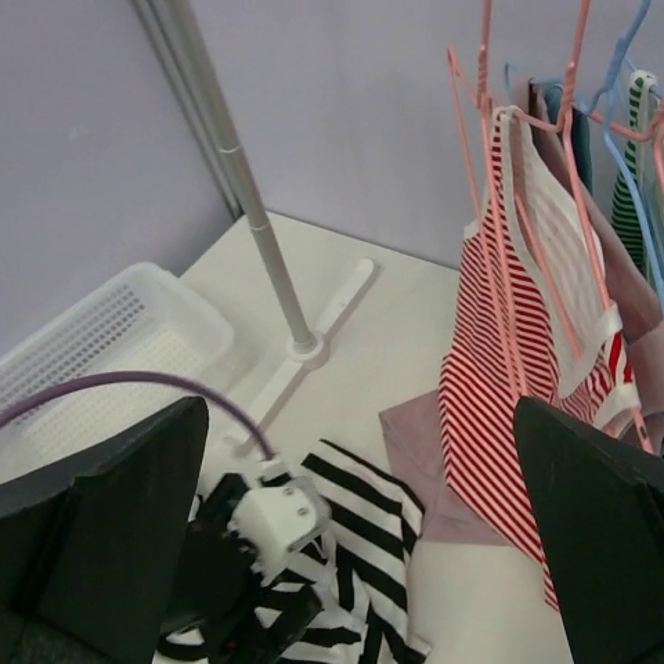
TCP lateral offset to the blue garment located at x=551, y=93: Right: 14.4 centimeters
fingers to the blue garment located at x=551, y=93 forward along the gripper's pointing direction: 32.2 centimeters
